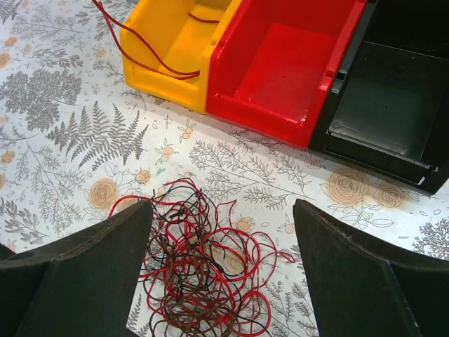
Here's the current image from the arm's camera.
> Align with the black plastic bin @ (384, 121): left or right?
Confirmed: right.
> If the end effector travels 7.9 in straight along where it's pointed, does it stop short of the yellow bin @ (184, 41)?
Yes
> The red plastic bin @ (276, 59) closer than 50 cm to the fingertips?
Yes
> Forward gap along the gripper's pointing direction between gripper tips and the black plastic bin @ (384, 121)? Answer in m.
Approx. 0.156 m.
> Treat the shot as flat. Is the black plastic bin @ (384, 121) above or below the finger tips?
The black plastic bin @ (384, 121) appears above the finger tips in the shot.
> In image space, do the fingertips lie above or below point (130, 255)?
In the photo, the fingertips are above point (130, 255).
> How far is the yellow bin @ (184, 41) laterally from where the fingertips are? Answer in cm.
For the yellow bin @ (184, 41): 5.7 cm left.
